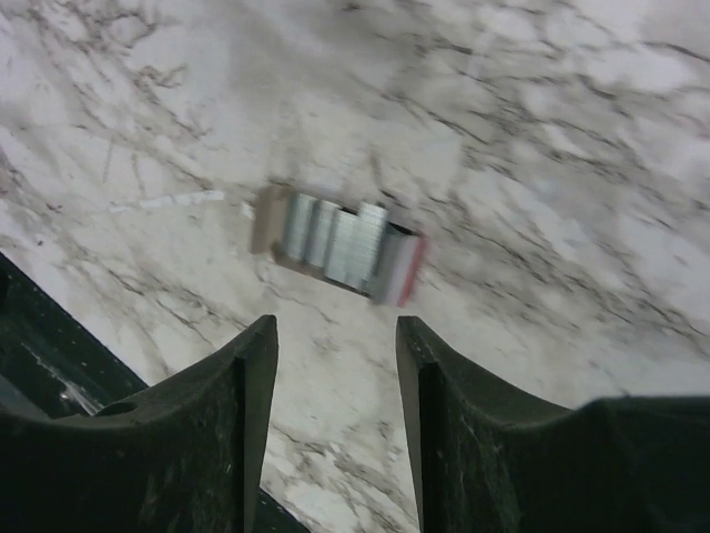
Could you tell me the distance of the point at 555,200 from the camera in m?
0.179

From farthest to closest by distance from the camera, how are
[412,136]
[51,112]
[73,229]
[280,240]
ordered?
[73,229] > [51,112] > [280,240] > [412,136]

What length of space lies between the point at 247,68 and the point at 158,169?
3.26 inches

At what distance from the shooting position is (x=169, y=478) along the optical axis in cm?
6.1

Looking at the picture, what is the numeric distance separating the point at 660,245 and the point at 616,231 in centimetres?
1.7

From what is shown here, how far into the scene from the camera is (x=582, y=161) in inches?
6.69

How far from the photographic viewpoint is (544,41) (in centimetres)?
16.0

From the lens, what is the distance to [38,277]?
32.3 cm

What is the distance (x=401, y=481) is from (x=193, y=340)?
6.27 inches

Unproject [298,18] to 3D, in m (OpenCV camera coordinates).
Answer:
(-0.025, -0.109, 0.189)

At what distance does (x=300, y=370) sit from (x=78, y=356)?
20.3 centimetres

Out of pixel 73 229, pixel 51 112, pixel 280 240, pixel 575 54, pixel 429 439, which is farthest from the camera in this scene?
pixel 73 229

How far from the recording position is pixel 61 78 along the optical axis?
24.8cm

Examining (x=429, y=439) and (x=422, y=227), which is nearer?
(x=429, y=439)

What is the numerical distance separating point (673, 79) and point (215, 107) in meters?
0.195

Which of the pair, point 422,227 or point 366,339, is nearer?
point 422,227

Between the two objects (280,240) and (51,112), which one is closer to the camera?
(280,240)

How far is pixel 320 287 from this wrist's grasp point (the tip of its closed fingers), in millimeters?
87

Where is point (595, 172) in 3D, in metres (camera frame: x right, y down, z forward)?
(0.093, -0.037, 0.170)

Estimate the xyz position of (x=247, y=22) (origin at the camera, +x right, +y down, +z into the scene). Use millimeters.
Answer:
(-50, -112, 198)

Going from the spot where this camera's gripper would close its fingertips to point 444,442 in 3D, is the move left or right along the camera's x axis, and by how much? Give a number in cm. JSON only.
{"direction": "right", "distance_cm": 2.3}

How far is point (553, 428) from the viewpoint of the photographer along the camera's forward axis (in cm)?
4.3

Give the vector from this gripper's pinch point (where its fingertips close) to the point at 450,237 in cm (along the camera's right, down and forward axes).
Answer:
(5.0, -3.3, 5.1)

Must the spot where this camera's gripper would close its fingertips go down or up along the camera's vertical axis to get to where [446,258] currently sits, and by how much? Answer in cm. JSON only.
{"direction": "up", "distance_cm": 2.3}

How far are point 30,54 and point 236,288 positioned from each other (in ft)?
0.589

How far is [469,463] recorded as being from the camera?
2.48 inches

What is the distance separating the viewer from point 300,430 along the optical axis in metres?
0.281
